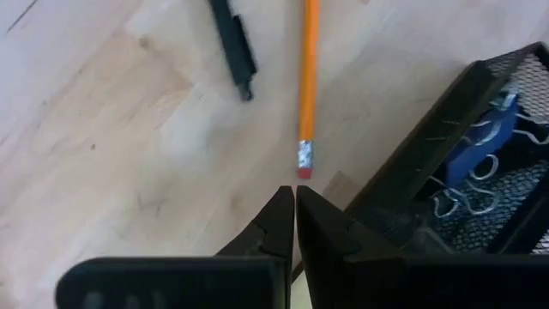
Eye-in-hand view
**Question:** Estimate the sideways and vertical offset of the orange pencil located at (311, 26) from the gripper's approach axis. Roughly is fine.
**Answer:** 1 centimetre right, 7 centimetres up.

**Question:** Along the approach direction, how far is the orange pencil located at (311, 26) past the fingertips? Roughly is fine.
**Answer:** 6 centimetres.

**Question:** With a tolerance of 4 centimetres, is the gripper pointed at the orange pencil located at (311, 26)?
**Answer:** No.

